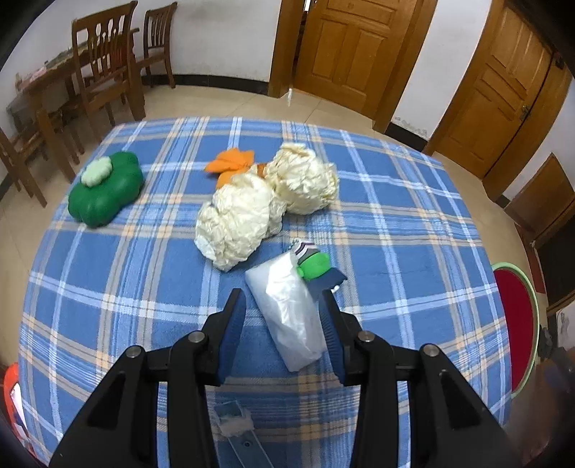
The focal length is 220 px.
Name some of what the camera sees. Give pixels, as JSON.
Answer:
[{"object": "dining table", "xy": [46, 82]}]

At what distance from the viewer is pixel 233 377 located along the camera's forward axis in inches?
4.70

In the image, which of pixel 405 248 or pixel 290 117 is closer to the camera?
pixel 405 248

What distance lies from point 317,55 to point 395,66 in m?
0.66

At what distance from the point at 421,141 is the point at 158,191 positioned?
72.31 inches

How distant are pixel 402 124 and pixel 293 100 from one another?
0.89 m

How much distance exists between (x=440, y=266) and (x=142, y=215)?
0.30 metres

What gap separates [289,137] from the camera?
0.26 metres

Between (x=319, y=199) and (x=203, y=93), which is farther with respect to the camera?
(x=203, y=93)

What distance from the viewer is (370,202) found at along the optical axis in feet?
0.72

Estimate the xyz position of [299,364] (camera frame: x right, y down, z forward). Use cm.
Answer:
(0.9, 7.6, 11.7)

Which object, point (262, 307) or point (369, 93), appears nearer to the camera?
point (262, 307)

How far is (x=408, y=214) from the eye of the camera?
8.60 inches

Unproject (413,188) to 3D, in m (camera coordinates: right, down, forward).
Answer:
(0.166, -0.064, 0.248)

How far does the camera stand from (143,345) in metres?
0.12

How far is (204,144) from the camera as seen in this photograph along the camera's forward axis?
0.772 feet

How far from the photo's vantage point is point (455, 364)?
13.2 cm

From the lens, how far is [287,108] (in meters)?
1.45
